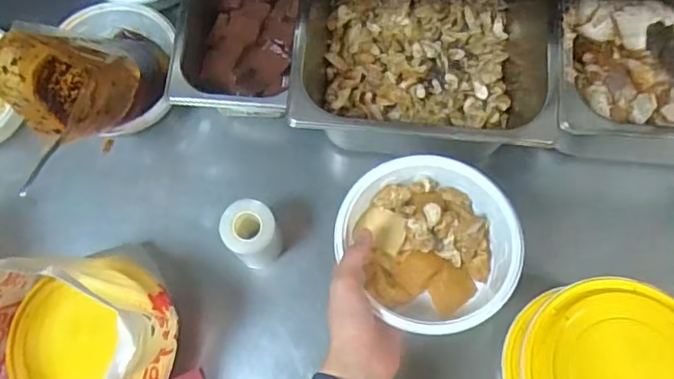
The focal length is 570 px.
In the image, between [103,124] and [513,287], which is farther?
[103,124]

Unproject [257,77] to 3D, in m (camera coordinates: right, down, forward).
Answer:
(-0.096, -0.134, 0.682)

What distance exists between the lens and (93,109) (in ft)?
1.872

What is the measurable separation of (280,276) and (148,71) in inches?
12.50

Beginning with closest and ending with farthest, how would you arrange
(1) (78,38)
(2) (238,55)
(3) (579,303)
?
(3) (579,303) < (1) (78,38) < (2) (238,55)

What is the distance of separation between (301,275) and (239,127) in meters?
0.205

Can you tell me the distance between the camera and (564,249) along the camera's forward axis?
0.662m

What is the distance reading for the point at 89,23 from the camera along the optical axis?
708mm

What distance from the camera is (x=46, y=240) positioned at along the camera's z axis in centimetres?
67.8

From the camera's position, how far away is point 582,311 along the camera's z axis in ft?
1.648

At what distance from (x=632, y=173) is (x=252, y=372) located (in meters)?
0.505

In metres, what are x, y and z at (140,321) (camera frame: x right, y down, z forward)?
(-0.170, 0.114, 0.490)

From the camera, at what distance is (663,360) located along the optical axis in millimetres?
486

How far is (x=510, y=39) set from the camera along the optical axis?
2.311ft

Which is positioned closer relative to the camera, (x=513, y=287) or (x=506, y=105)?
(x=513, y=287)

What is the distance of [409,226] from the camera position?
0.545 m

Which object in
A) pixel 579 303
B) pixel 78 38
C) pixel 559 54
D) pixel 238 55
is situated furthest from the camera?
pixel 238 55

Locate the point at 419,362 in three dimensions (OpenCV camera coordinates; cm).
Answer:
(9.1, 19.1, 62.7)

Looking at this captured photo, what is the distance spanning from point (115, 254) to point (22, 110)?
178 millimetres

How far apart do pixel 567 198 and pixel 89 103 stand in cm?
54.5

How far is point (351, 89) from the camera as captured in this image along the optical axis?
68.0cm

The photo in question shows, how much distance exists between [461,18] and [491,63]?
0.079 meters

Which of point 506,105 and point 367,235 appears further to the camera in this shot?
point 506,105
